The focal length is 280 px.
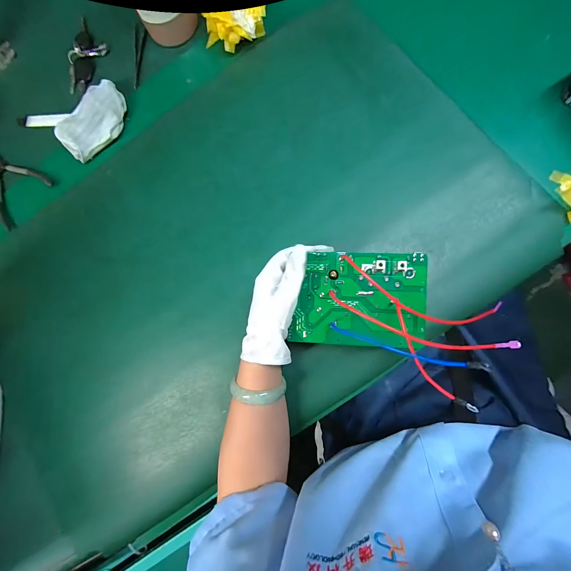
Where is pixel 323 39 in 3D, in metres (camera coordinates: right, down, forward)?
(0.060, -0.386, 0.436)

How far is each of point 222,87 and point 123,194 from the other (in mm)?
238

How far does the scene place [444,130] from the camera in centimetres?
39.7

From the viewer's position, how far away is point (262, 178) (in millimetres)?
424

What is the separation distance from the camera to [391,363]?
0.367 metres

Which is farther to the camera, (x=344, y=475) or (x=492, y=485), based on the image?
(x=344, y=475)

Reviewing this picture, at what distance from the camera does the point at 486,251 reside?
0.376 meters

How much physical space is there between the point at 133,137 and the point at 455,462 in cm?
61.9

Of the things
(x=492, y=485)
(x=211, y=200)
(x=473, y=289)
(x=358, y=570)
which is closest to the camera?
(x=358, y=570)

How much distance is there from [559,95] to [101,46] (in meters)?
0.723

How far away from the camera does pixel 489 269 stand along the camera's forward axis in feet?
1.227

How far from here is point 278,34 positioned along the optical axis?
447 millimetres

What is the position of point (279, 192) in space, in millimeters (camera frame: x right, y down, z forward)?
(-9, -139, 417)

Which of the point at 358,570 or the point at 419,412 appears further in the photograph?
the point at 419,412

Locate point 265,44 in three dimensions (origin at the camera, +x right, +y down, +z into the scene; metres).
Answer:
(-0.032, -0.388, 0.447)

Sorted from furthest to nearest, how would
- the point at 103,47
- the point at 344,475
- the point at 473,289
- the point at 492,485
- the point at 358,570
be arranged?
the point at 103,47
the point at 473,289
the point at 344,475
the point at 492,485
the point at 358,570

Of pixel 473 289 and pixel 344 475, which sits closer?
pixel 344 475

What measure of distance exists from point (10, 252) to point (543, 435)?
769 mm

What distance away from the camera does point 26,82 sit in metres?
0.505

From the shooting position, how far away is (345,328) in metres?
0.330

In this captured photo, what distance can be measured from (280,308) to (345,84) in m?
0.365

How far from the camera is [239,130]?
435 millimetres

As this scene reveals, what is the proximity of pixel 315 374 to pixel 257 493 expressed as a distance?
0.149m
